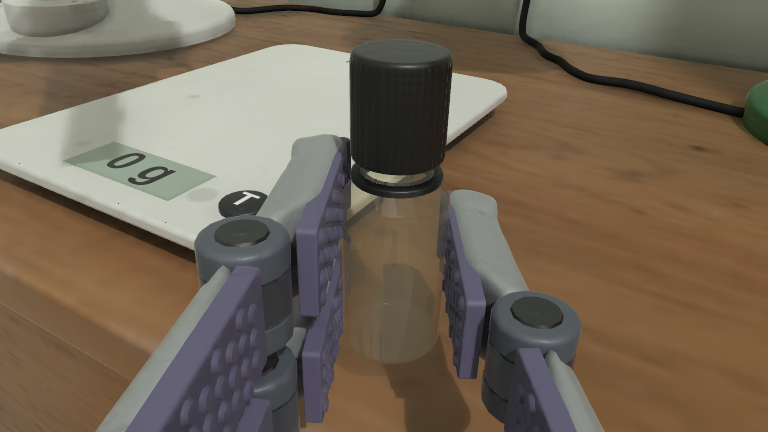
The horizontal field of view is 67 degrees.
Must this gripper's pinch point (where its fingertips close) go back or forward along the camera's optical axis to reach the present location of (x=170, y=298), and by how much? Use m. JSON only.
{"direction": "forward", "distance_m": 0.054}

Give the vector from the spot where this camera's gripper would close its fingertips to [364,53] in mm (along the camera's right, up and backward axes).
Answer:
(-6, 40, 23)

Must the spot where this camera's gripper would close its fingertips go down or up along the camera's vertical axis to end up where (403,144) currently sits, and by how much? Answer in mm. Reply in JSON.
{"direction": "up", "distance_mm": 23}

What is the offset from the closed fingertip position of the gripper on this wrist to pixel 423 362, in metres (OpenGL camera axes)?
(0.009, -0.032, -0.033)

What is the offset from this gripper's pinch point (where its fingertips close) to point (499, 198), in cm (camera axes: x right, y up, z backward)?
(4.8, 1.7, -12.0)

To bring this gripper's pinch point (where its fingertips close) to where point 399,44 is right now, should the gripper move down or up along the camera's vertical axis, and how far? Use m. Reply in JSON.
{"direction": "up", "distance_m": 0.043}

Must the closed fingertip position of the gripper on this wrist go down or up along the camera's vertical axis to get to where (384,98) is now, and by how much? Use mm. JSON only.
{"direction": "up", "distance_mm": 31}

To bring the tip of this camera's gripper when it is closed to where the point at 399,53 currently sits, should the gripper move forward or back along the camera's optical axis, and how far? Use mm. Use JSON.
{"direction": "back", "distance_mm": 23}

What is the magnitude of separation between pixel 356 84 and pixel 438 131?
0.018m

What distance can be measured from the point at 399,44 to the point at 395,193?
30 millimetres

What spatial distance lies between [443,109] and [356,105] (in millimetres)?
17

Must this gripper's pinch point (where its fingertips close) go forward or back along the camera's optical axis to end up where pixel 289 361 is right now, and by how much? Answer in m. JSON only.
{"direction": "back", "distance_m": 0.028}

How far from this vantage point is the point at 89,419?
0.252 meters

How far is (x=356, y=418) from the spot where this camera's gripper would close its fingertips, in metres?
0.046

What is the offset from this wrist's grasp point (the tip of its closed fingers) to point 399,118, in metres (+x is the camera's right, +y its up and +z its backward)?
(0.001, 0.027, 0.024)

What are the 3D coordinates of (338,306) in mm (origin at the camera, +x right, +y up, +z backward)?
(-10, -20, -130)

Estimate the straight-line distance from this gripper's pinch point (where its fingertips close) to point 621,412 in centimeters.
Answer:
7.5

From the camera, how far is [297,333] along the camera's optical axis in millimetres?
114

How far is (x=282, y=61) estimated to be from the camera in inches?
14.34

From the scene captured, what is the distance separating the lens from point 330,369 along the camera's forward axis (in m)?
0.119
